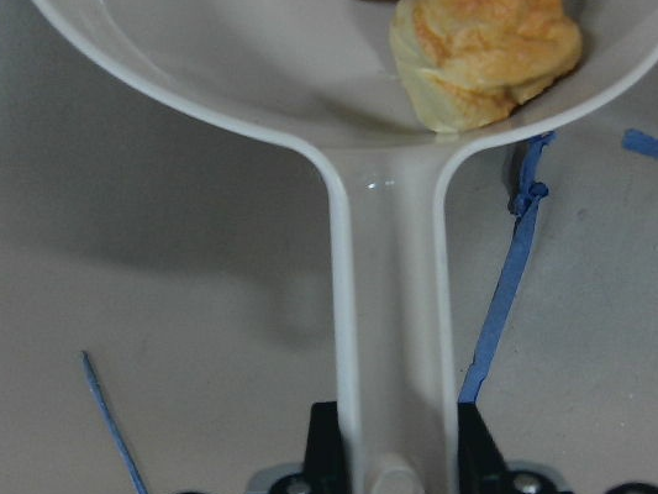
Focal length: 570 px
please estimate depth for the surface at (563, 280)
Use inches. 10.4
Let me know the depth of the surface at (472, 131). Use inches. 7.1
How far away from the viewer does the surface at (142, 276) sit in inches? 9.6
The surface at (638, 1) nearer to the lens than the surface at (453, 166)? No
Work out how far the surface at (127, 488) is from the camera's viewpoint. Use inches. 10.4
How far into the scene is the surface at (105, 319), counting from the camera in inches? 9.7
